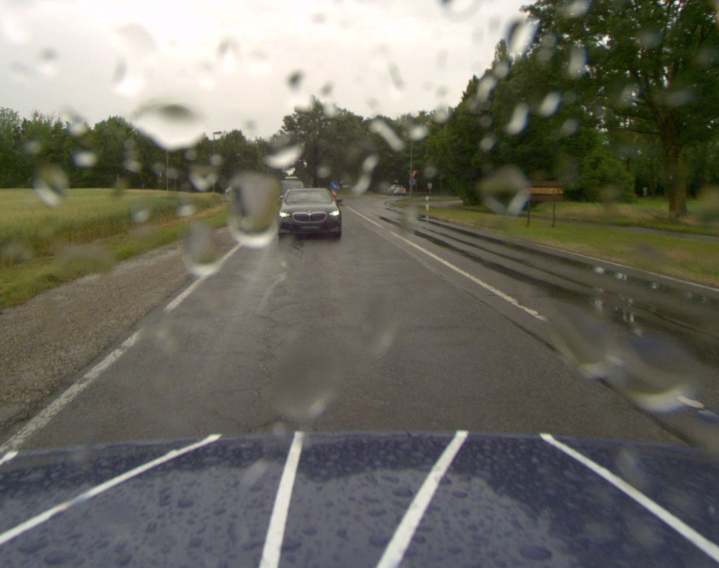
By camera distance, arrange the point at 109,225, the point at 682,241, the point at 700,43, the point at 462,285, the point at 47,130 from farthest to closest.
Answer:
the point at 47,130, the point at 700,43, the point at 682,241, the point at 109,225, the point at 462,285

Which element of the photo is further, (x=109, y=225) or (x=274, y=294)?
(x=109, y=225)

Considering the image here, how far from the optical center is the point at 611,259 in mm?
12404

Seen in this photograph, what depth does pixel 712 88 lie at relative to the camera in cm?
1854

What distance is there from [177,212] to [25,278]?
593 inches

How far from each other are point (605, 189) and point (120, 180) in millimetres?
67810

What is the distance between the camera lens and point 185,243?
46.8ft

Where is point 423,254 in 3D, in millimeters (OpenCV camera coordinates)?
(1416, -720, 11651)

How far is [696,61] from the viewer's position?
1888 centimetres

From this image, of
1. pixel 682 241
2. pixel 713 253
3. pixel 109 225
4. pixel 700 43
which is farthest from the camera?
pixel 700 43

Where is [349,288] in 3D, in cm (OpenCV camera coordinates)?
(-22, 5, 796)

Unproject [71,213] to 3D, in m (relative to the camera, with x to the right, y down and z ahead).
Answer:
(-9.91, -2.32, 15.21)

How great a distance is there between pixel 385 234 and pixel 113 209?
10.4 meters

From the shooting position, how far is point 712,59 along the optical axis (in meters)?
18.3

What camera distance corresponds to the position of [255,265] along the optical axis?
9.94m

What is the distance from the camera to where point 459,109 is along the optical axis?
34.7 meters

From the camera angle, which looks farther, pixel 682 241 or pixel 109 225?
pixel 682 241

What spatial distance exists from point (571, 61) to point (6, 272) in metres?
23.5

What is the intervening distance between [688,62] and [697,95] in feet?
8.45

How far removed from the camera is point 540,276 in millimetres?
9439

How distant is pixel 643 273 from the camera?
33.0 ft

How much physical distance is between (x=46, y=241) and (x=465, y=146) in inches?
1079

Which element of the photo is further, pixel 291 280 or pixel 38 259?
pixel 38 259
